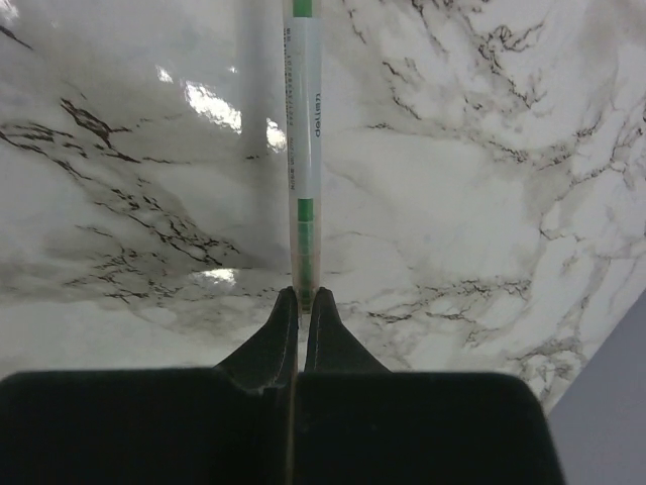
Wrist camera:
far object the spot at (173, 273) vs the spot at (70, 141) ... spot at (173, 273)
depth reading for the spot at (97, 314) (mm) ... 138
the spot at (185, 288) distance from lens (mm) ... 149
the spot at (440, 34) → the spot at (70, 141) length (mm) ... 133
foreground pick, the spot at (558, 369) vs the spot at (440, 34) ... spot at (440, 34)
depth of the spot at (334, 40) (mm) ... 133
measured distance the spot at (173, 273) to the spot at (185, 288) (mm) ... 8
